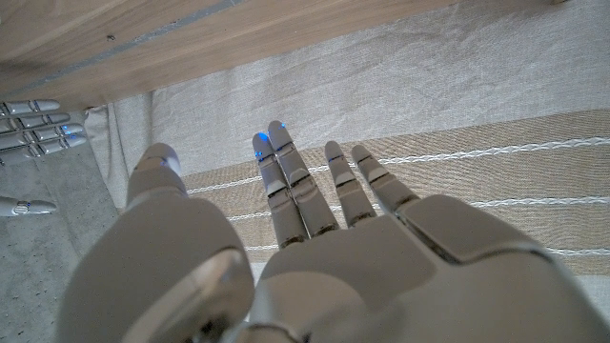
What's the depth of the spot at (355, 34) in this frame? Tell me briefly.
About 0.471 m.

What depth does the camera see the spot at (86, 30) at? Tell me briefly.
The spot at (86, 30) sits about 0.275 m away.

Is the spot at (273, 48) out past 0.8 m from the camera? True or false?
false

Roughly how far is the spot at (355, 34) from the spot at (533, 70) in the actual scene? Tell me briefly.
Best guess: 0.334 m.

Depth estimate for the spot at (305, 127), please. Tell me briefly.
About 0.551 m.

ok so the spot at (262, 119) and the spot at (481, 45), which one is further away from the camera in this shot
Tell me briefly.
It would be the spot at (262, 119).

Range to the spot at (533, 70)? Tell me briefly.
0.390 m, roughly.

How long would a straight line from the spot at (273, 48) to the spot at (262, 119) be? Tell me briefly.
Looks like 0.169 m.

